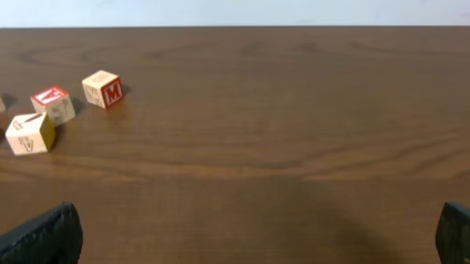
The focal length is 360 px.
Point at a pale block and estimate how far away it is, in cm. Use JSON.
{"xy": [30, 130], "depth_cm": 33.6}
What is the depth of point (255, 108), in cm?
41.3
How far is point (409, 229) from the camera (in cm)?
28.1
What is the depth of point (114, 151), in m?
0.35
